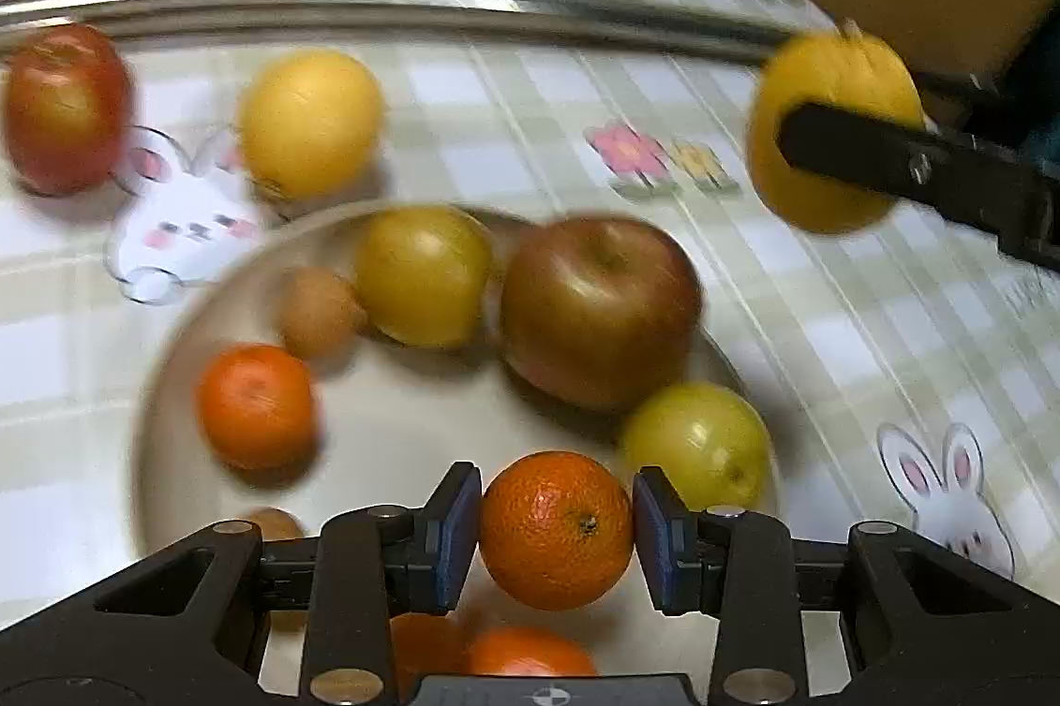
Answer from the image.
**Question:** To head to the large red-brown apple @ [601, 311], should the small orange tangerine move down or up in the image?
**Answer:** up

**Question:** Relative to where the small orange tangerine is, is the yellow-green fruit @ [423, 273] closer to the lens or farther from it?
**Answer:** farther

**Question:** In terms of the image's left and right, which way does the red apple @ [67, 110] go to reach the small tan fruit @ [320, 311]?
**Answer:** right

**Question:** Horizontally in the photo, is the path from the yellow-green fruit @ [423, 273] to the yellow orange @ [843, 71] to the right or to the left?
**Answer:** right

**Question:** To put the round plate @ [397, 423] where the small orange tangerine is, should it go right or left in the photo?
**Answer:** right

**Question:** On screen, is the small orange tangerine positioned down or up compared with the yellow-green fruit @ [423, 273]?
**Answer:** down

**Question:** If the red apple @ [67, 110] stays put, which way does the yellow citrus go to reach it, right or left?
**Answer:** left

